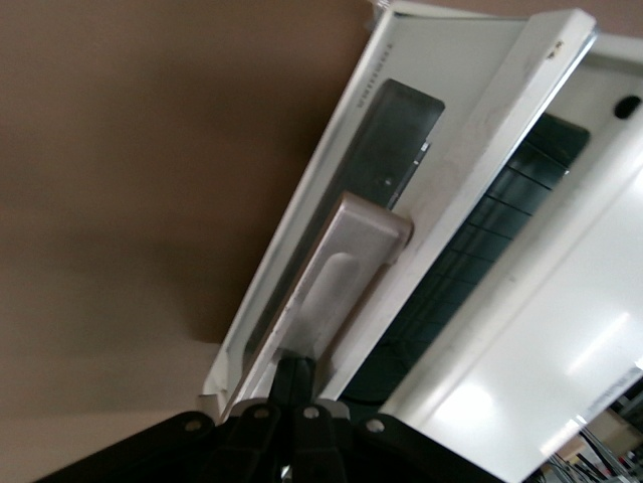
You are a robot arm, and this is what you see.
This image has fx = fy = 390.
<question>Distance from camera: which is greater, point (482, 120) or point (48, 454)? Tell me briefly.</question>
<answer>point (48, 454)</answer>
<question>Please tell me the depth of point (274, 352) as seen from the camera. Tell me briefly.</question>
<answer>Approximately 14.6 cm.</answer>
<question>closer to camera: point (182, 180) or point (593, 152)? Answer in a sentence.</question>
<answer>Point (593, 152) is in front.</answer>
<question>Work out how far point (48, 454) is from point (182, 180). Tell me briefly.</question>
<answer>Close to 32.7 cm.</answer>
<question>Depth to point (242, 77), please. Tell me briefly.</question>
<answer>25.2 cm or so.</answer>
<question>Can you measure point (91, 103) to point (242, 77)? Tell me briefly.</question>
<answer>9.1 cm or so.</answer>
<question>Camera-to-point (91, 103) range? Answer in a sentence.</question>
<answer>It's roughly 22.7 cm from the lens.</answer>
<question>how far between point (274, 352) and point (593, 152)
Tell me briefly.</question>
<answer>About 12.9 cm apart.</answer>
